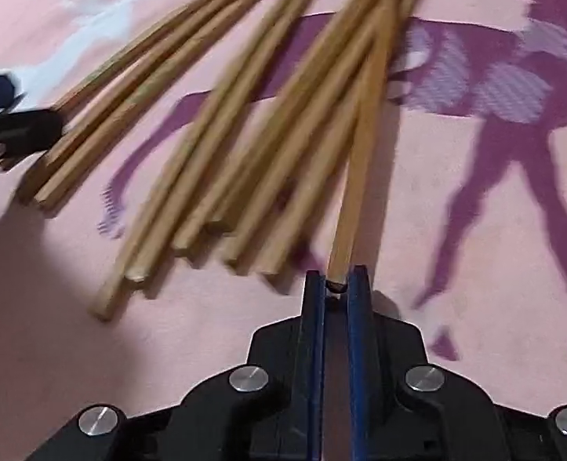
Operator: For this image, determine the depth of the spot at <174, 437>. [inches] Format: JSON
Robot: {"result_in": 2.7}
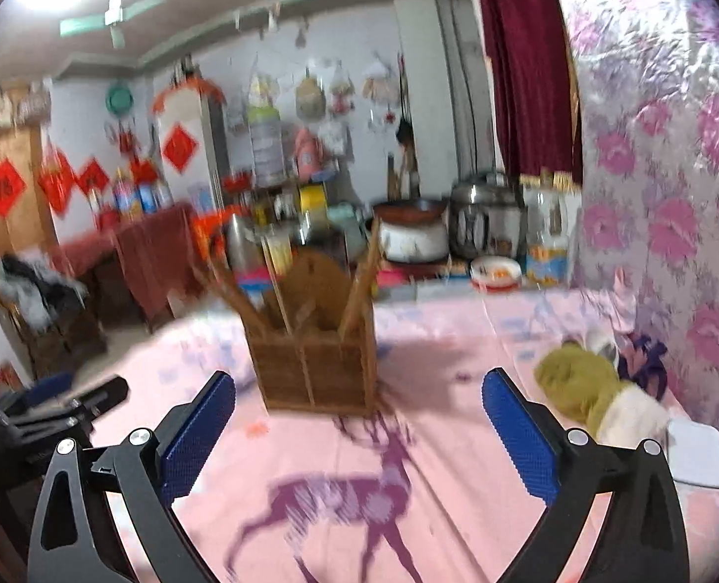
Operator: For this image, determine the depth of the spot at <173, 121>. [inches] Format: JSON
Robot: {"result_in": 74.7}
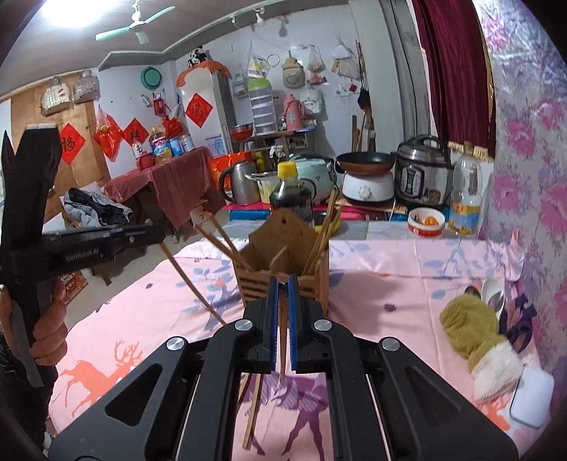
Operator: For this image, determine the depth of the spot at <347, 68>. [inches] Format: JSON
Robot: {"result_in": 68.1}
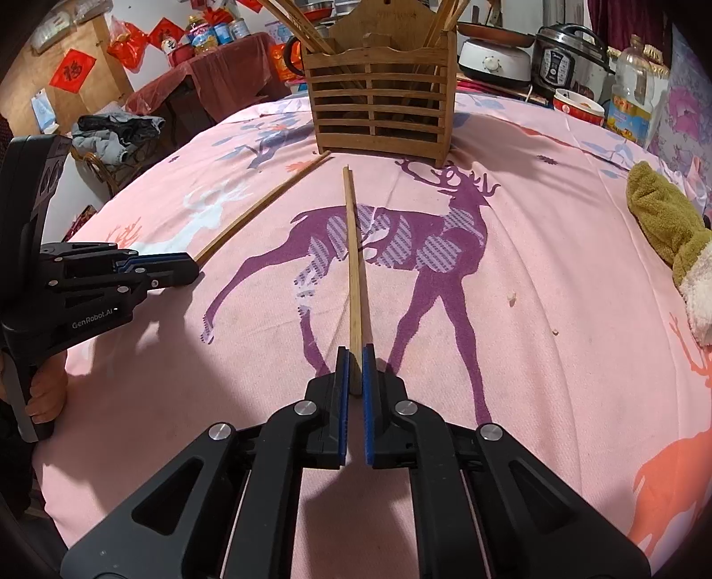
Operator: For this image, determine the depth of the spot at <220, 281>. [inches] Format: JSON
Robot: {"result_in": 6.6}
